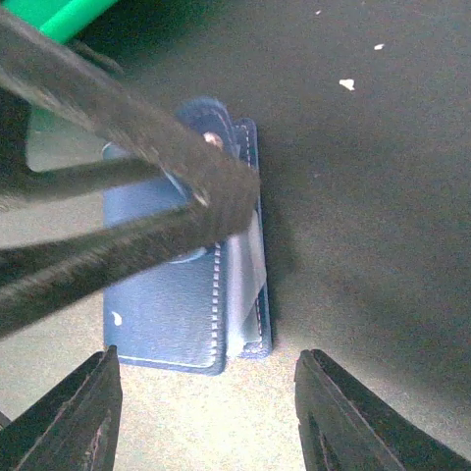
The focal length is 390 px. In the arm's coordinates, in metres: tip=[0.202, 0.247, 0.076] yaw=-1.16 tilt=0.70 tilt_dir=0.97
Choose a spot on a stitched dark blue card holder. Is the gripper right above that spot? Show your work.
Stitched dark blue card holder: at (167, 314)
Going straight down, the gripper lands at: (274, 337)
Error right in the picture ≈ -0.026 m
Error up in the picture ≈ 0.011 m
Picture right, in the arm's axes = (cos(yaw), sin(yaw)) = (cos(-1.16), sin(-1.16)) = (0.399, -0.917)
Picture up, in the arm's axes = (-sin(yaw), cos(yaw)) = (0.917, 0.399)
Move = error right × picture right + error up × picture up = -0.026 × (0.399, -0.917) + 0.011 × (0.917, 0.399) = (0.000, 0.028) m
Target = tip + move = (0.202, 0.247) + (0.000, 0.028) = (0.202, 0.275) m
Distance to move = √(0.000² + 0.028²) = 0.028 m
Lined up (within 0.02 m)? 0.028 ≥ 0.02, so no
